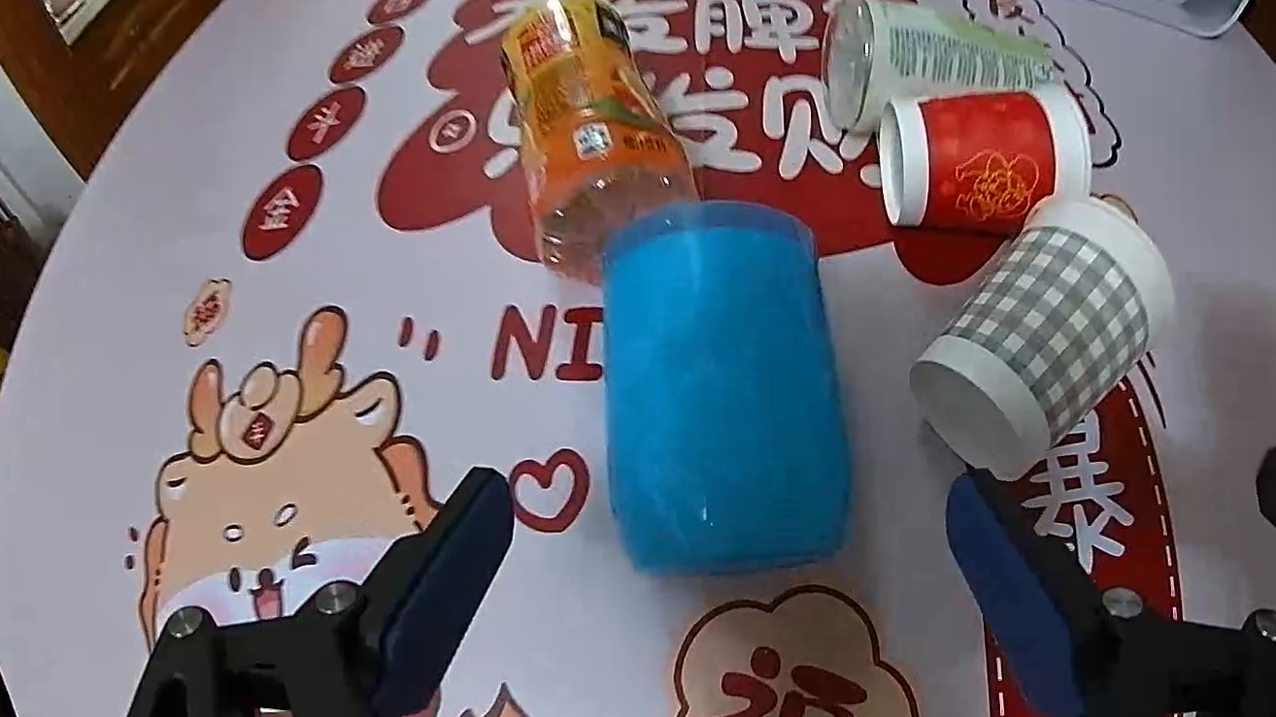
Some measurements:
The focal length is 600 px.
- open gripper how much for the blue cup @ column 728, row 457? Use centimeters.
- 6.5 cm.
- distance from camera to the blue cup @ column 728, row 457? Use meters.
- 0.146 m.
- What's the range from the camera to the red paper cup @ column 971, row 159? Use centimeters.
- 20.4 cm.
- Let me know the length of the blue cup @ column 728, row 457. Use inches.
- 4.0 in.
